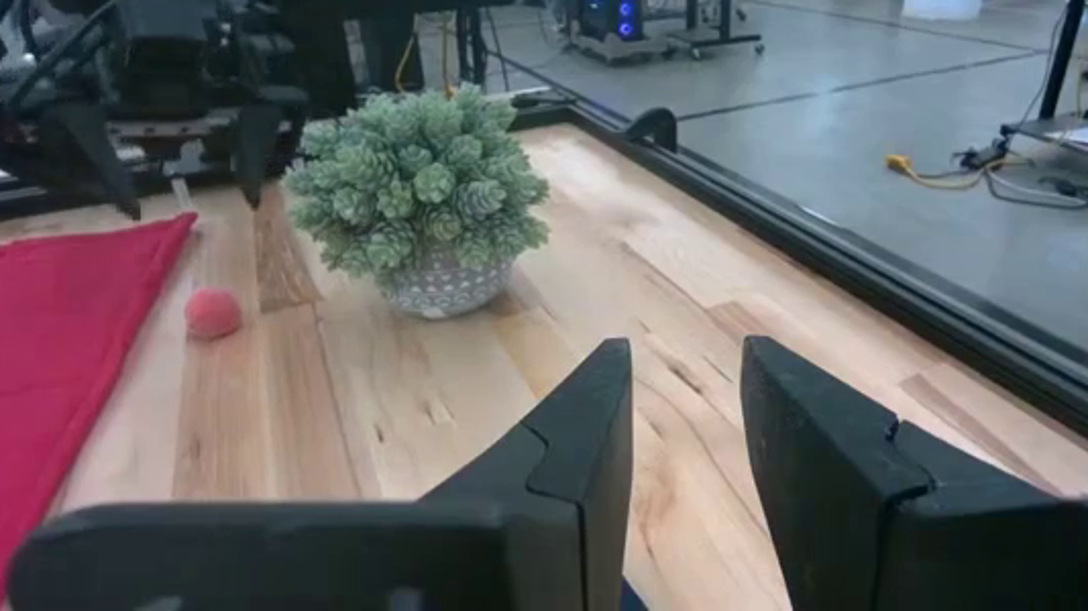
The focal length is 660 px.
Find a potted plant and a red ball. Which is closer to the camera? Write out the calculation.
Potted plant: at (414, 186), depth: about 35.5 cm
Red ball: at (210, 304), depth: about 41.4 cm
Comparison: 35.5 < 41.4
Closer: potted plant
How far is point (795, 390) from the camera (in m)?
0.08
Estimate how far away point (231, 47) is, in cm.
48.4
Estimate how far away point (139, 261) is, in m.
0.50
